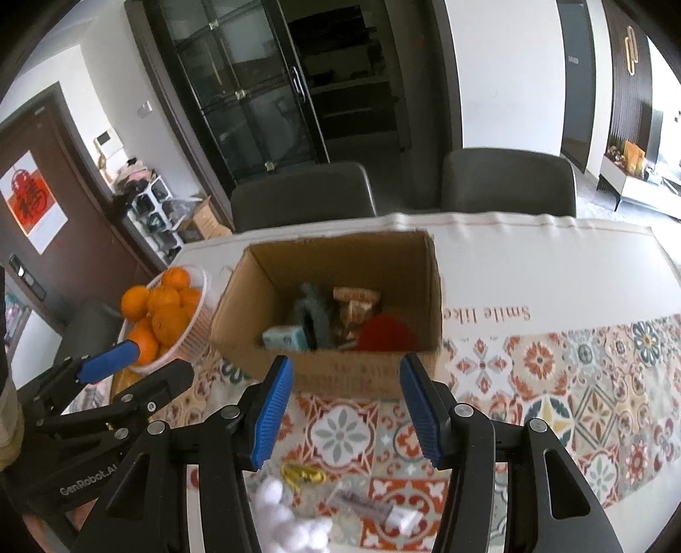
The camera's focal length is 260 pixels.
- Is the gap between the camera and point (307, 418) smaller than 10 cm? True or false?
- false
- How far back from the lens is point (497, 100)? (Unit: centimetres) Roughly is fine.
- approximately 85 cm
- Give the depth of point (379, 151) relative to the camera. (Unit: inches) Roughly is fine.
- approximately 98 in
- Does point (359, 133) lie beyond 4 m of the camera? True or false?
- false
